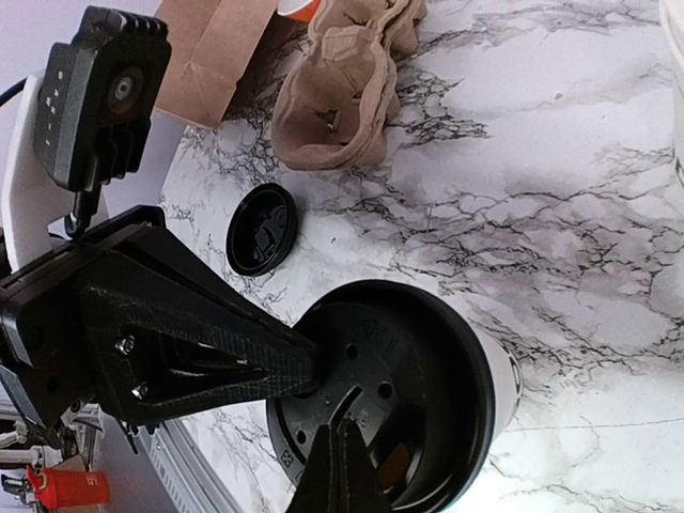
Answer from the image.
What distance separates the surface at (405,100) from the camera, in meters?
0.278 m
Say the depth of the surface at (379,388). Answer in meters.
0.103 m
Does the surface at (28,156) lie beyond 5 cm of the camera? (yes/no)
yes
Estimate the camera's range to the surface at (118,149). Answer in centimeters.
9.8 cm
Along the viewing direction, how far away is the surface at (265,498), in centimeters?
28.0 cm
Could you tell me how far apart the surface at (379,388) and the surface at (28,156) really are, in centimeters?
13.1 cm
